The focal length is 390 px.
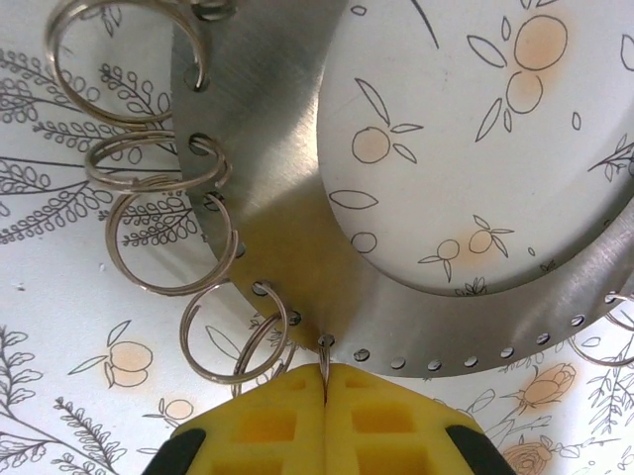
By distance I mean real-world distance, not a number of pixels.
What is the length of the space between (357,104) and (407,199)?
2.5 cm

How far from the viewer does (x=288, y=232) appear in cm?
8.5

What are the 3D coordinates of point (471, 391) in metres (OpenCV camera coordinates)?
(0.047, 0.048, 0.120)

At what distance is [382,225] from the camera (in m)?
0.091

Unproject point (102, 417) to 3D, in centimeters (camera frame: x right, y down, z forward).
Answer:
(-5.4, 4.4, 9.4)

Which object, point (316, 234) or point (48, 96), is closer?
point (48, 96)

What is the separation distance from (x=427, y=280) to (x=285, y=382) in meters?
0.044

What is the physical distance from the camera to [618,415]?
0.472ft

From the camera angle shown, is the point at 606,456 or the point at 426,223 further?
the point at 606,456

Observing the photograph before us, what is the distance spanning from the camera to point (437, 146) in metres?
0.086

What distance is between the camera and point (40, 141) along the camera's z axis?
6.9cm

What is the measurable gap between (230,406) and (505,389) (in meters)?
0.095

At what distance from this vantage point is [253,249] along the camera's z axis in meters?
0.085

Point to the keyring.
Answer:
[226,170]

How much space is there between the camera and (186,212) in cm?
8.0

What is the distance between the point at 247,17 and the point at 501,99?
5.6 centimetres

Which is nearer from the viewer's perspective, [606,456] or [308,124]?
[308,124]

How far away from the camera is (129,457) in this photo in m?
0.101
